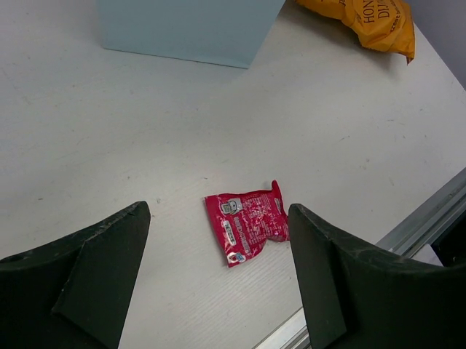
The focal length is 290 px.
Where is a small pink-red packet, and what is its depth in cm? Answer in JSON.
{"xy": [245, 219], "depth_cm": 35.3}
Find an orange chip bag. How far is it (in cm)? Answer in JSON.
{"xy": [382, 23], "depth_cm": 48.2}
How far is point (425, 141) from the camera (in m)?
0.503
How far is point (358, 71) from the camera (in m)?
0.507
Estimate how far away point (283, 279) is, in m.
0.358
